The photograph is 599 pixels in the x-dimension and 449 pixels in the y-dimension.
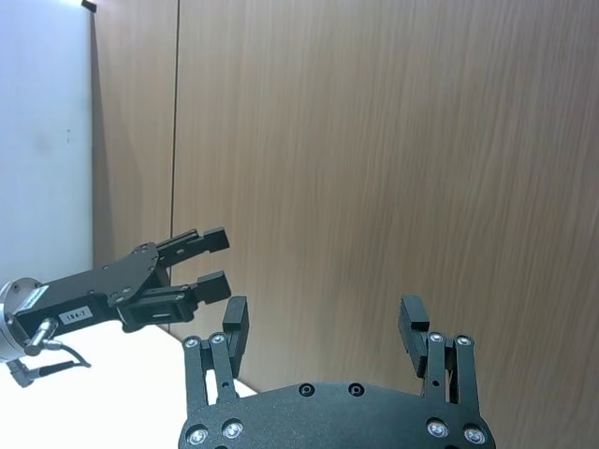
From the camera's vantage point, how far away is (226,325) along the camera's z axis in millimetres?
153

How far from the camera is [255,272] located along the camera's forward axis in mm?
564

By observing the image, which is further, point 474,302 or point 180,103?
point 180,103

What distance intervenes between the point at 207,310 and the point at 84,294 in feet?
1.372

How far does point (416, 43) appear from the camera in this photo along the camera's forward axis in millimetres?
374

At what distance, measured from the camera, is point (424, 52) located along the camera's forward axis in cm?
37.0

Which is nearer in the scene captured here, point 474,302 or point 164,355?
point 474,302

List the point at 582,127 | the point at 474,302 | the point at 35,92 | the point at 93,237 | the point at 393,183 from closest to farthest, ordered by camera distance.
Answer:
1. the point at 582,127
2. the point at 474,302
3. the point at 393,183
4. the point at 35,92
5. the point at 93,237

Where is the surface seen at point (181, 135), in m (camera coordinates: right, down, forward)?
(-0.211, -0.158, 0.645)

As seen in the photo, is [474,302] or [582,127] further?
[474,302]

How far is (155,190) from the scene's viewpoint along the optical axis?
0.715m

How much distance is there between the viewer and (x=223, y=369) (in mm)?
139

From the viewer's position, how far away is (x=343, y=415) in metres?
0.114

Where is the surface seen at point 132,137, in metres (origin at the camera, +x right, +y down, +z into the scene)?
(-0.346, -0.178, 0.749)

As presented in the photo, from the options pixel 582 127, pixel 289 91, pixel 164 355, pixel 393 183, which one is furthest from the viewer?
pixel 164 355

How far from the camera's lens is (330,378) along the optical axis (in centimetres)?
49.0

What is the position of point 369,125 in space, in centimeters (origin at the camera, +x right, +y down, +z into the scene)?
(7.7, -11.2, 41.7)

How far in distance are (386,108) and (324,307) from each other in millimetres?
259

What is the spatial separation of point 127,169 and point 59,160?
17.7 cm

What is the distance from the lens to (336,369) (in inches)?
19.01

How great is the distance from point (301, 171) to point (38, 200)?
2.145 ft

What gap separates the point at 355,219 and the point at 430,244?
9.4 centimetres

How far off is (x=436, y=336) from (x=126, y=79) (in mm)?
793
